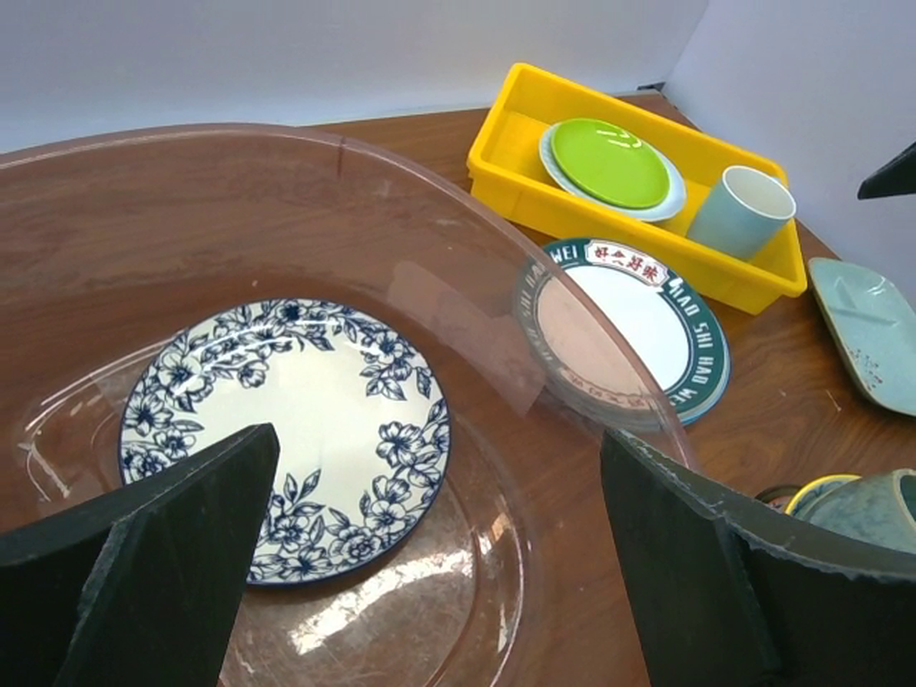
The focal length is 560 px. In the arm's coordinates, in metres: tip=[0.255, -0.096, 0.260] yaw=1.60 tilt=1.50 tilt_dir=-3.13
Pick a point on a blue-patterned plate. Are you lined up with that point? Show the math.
Blue-patterned plate: pixel (351, 400)
Spot straight below the gripper: (361, 631)
Error right in the image ≈ -0.024 m
Error up in the image ≈ 0.155 m
Image right, in the arm's axes = (cos(yaw), sin(yaw)) = (cos(1.60), sin(1.60)) = (-0.029, 1.000)
Image up, in the arm's axes = (-sin(yaw), cos(yaw)) = (-1.000, -0.029)
Move = error right * image right + error up * image up = -0.024 * (-0.029, 1.000) + 0.155 * (-1.000, -0.029) = (-0.154, -0.028) m
Target = tip + move = (0.255, -0.096) + (-0.154, -0.028) = (0.101, -0.124) m
Distance to move = sqrt((-0.154)^2 + (-0.028)^2) = 0.157 m
Lined up (within 0.02 m)? 0.157 >= 0.02, so no
